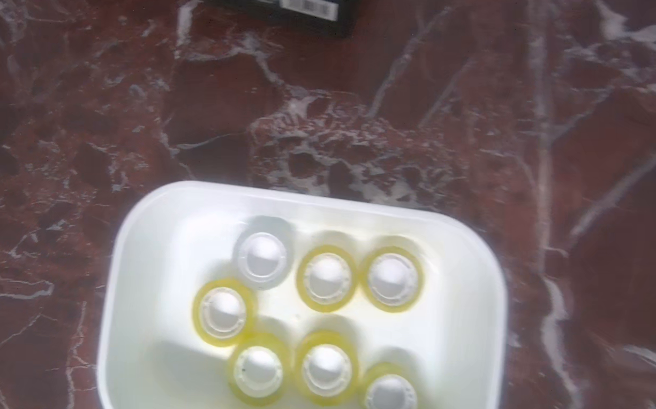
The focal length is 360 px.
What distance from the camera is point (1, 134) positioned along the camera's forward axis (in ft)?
0.939

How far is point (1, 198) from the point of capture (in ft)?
0.917

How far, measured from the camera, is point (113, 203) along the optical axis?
286mm

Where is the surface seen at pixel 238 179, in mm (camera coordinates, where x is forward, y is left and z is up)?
(295, 76, 19)

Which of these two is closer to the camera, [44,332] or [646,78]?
[44,332]

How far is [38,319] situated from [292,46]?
0.995 ft

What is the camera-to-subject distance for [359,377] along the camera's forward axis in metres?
0.278

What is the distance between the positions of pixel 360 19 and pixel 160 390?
31.3 cm

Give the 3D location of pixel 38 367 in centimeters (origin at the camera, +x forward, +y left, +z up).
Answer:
(26.5, 24.2, -12.7)

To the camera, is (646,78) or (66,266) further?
(646,78)

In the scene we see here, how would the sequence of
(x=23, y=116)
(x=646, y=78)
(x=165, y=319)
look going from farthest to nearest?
1. (x=646, y=78)
2. (x=23, y=116)
3. (x=165, y=319)

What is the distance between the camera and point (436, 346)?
11.24 inches

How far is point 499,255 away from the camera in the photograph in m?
0.300

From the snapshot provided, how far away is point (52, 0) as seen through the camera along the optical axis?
0.303 m

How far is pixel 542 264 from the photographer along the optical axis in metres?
0.300

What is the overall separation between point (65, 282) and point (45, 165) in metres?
0.096

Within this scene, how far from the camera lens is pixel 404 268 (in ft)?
0.916

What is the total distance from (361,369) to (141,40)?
0.315 meters

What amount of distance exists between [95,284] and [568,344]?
377 mm

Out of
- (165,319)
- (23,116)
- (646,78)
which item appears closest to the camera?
(165,319)

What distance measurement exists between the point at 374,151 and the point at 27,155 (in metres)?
0.297

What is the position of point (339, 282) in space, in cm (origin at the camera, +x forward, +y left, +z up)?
(27.8, -0.7, -5.6)
